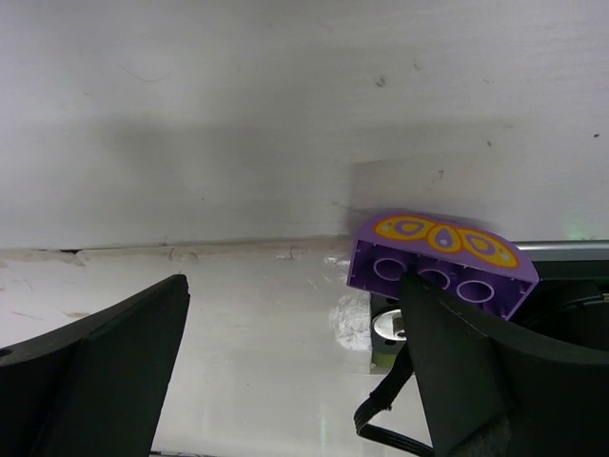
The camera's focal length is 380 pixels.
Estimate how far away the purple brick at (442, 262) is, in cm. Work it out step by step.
Physical size ≈ 6.3 cm
Endpoints: (354, 246), (538, 280)
Apparent size = √((538 - 354)² + (280 - 246)²) = 187 px
Depth = focal length · physical size / apparent size = 380 · 6.3 / 187 = 12.8 cm
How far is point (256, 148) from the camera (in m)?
0.132
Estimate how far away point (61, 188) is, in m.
0.155
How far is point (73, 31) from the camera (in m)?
0.108
